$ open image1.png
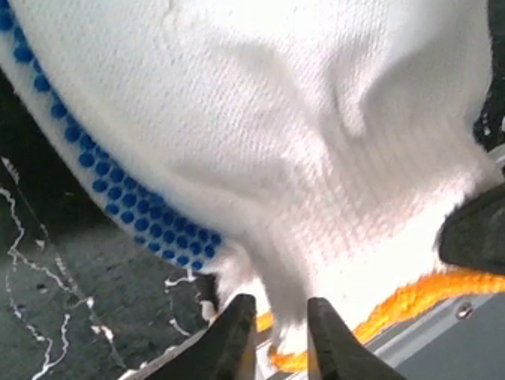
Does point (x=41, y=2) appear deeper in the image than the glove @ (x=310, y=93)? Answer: Nope
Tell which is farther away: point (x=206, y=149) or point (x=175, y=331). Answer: point (x=175, y=331)
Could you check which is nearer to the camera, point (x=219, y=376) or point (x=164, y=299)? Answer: point (x=219, y=376)
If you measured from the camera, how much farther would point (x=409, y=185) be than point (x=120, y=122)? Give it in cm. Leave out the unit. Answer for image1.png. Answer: 2.2
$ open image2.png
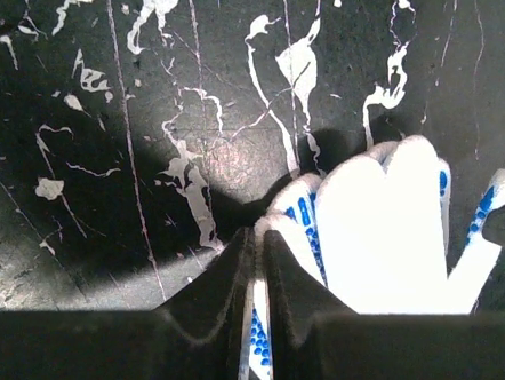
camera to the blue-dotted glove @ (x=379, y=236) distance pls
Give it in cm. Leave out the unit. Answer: 16.5
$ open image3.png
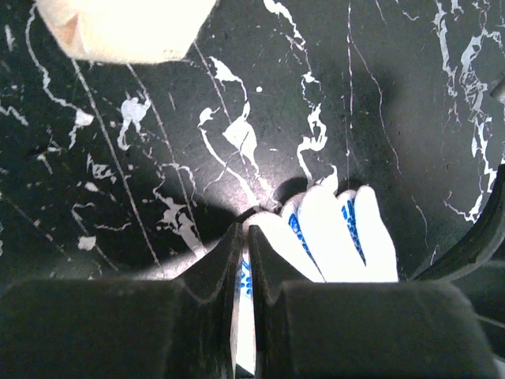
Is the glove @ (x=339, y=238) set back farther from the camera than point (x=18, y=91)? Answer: Yep
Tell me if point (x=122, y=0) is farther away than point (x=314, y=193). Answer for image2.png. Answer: Nope
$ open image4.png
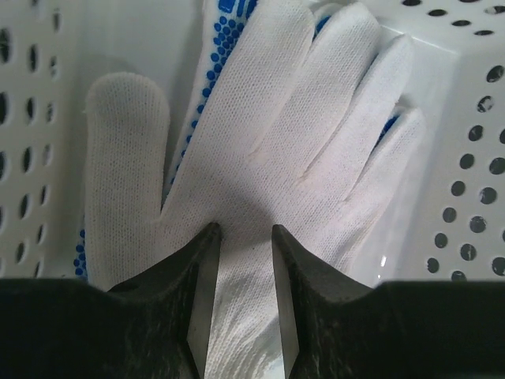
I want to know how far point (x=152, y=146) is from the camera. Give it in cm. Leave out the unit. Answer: 12.6
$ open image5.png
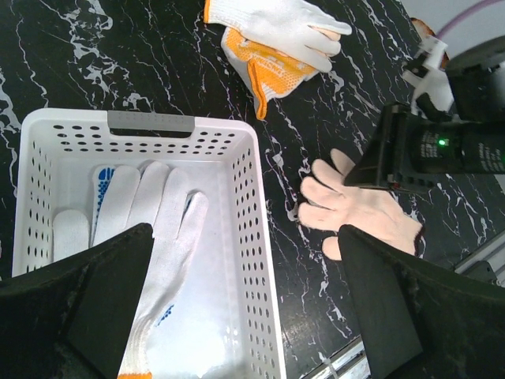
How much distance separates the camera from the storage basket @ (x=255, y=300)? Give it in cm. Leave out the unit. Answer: 31.9
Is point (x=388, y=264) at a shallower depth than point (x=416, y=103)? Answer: Yep
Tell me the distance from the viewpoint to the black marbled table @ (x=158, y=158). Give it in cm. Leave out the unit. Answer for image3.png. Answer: 13.0
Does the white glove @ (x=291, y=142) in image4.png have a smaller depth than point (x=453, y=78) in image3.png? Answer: Yep
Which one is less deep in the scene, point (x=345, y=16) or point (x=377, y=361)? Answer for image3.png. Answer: point (x=377, y=361)
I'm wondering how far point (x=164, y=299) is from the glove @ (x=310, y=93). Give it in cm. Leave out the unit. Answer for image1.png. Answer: 8.0
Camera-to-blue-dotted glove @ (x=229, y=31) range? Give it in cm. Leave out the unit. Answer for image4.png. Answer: 12.7
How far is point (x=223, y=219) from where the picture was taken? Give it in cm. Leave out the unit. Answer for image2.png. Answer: 14.8
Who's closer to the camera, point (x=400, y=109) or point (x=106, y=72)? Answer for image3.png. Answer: point (x=106, y=72)
